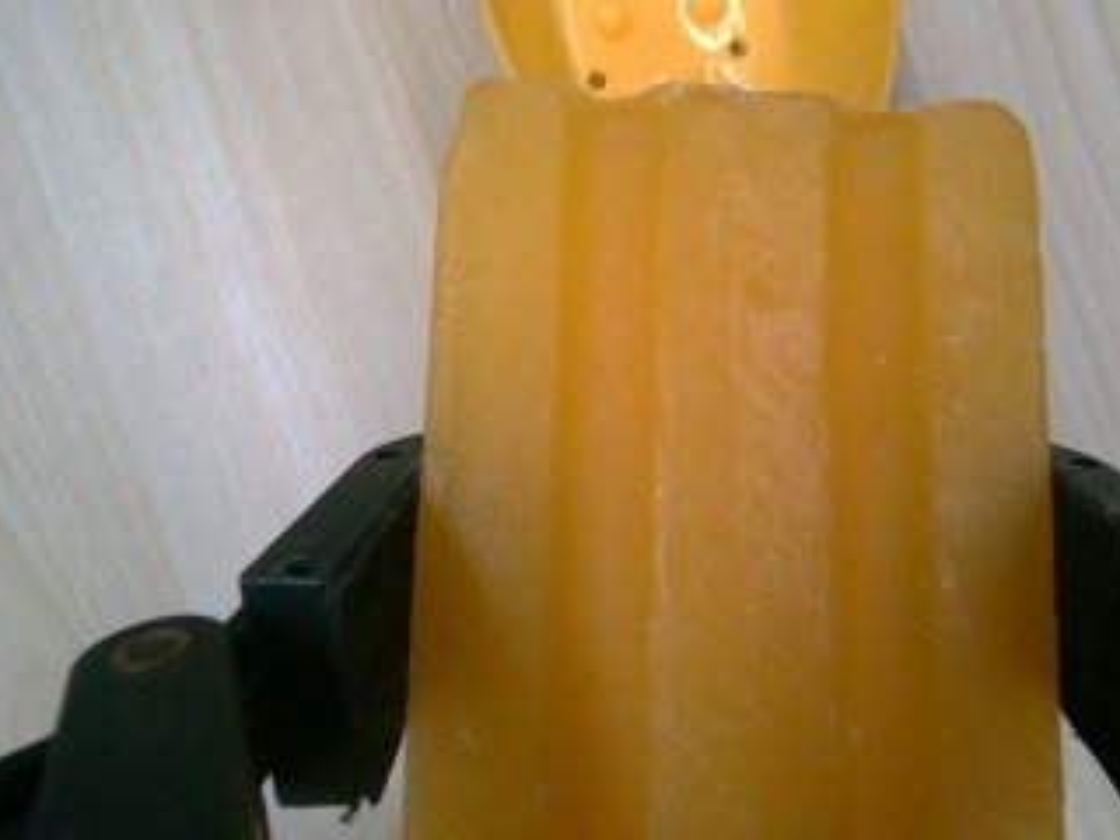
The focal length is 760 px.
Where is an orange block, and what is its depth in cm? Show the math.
Location: (740, 488)
Endpoints: (428, 460), (1048, 460)
Size in pixels = 1048 − 428 = 620 px
Actual size ≈ 6.2 cm
Distance = focal length × actual size ÷ size in pixels = 760 × 6.2 ÷ 620 = 7.6 cm
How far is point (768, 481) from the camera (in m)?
0.074
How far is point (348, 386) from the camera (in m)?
0.179
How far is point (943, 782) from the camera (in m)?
0.072
